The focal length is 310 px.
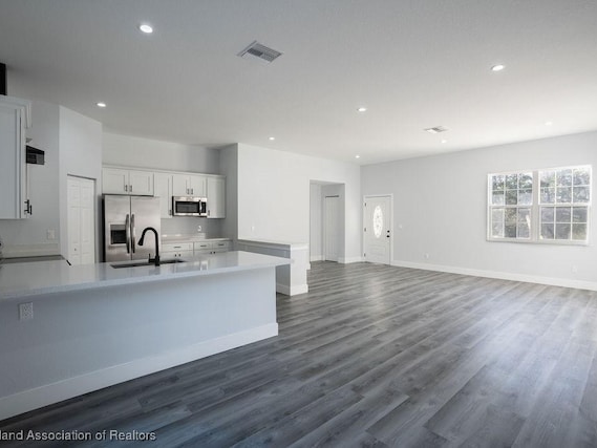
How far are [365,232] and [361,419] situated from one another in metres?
7.67

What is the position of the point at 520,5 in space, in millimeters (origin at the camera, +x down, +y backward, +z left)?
(-1621, -2316, -1654)

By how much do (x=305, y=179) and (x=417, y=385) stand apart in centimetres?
618

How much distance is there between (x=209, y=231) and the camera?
23.6 ft

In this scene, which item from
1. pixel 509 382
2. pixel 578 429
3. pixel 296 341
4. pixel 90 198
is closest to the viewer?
pixel 578 429

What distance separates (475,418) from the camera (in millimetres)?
2128

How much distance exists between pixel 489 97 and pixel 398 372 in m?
3.62

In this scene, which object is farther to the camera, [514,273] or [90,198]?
[514,273]

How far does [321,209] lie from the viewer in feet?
33.2

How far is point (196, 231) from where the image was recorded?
7.00m

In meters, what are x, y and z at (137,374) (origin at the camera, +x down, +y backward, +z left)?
(1.26, -2.64, 1.35)

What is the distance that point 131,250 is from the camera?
5.44 meters

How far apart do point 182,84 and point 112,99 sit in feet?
3.86

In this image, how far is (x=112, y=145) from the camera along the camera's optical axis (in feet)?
19.6

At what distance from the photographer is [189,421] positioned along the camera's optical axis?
2.09m

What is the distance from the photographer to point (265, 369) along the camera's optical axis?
9.16 ft

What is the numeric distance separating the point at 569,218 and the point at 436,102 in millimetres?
4101

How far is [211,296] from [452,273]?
21.1 feet

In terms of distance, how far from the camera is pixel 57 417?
2129 mm

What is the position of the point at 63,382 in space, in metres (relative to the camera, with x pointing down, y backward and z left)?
(1.17, -2.32, 1.73)

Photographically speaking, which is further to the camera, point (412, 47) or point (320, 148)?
point (320, 148)

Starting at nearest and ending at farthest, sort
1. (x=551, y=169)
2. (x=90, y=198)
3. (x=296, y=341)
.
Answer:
1. (x=296, y=341)
2. (x=90, y=198)
3. (x=551, y=169)
